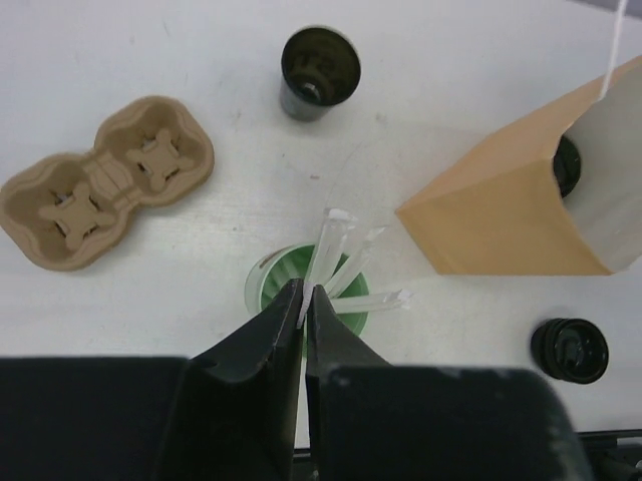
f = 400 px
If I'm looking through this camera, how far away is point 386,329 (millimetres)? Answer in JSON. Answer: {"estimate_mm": 532}
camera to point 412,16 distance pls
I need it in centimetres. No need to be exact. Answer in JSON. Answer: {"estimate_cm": 57}
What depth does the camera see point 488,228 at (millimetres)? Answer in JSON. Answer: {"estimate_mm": 391}
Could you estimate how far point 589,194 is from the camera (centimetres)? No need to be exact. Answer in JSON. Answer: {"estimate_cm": 47}
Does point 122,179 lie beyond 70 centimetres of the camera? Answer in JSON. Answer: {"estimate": false}
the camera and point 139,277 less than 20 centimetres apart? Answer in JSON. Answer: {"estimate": false}
